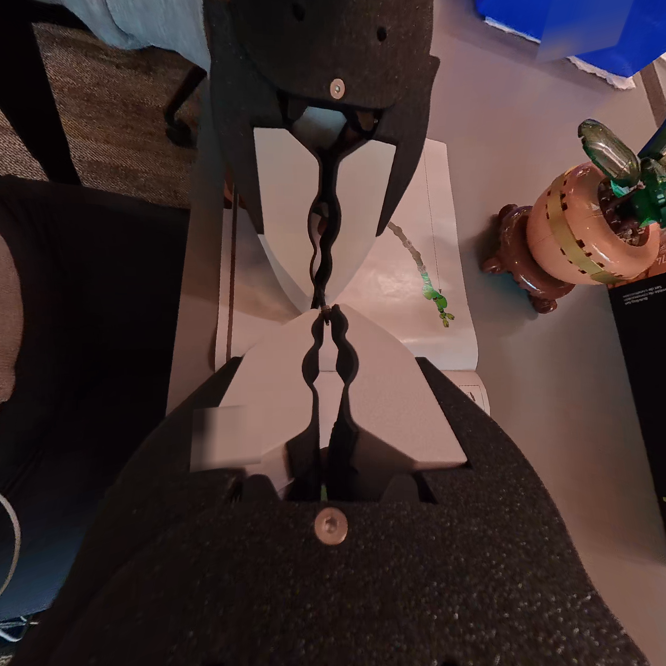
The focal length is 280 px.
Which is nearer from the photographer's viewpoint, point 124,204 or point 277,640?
point 277,640

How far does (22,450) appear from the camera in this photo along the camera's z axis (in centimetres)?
19.3

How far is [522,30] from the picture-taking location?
0.32 metres

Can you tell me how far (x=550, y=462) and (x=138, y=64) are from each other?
1.47 metres

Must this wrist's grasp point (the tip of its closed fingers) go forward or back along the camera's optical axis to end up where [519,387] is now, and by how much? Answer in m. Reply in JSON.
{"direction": "forward", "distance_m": 0.071}

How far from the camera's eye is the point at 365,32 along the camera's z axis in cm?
10.0

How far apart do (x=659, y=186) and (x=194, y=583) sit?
8.76 inches

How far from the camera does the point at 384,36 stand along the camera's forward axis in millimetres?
104

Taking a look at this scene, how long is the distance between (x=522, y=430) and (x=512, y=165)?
0.804ft

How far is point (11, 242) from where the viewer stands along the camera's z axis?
19.5cm

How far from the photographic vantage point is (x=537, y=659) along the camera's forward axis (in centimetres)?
3.7

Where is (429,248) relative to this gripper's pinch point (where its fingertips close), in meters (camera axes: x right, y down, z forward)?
(0.076, -0.055, 0.072)

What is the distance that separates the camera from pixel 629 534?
21.7cm

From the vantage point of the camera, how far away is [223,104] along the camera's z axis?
4.03 inches

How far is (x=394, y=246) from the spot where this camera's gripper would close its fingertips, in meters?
0.09

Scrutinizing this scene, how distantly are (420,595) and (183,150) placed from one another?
119.5 centimetres

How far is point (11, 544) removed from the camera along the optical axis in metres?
0.20

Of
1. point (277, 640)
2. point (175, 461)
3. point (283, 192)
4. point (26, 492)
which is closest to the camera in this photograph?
point (277, 640)

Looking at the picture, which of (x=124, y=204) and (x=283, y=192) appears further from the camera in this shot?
(x=124, y=204)

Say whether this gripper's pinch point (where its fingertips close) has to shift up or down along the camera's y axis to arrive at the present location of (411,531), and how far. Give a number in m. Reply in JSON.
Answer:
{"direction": "down", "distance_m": 0.045}

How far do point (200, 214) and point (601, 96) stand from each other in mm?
516

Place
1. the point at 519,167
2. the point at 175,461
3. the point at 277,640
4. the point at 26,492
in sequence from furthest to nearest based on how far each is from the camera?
the point at 519,167, the point at 26,492, the point at 175,461, the point at 277,640

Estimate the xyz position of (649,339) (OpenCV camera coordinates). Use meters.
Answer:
(0.277, 0.005, 0.244)

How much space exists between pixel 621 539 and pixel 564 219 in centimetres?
24.4

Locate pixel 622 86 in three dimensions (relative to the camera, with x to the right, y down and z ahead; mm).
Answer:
(382, -326, 369)

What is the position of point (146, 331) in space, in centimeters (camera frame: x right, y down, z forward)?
(-18.0, -0.2, 27.0)

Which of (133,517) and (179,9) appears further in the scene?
(179,9)
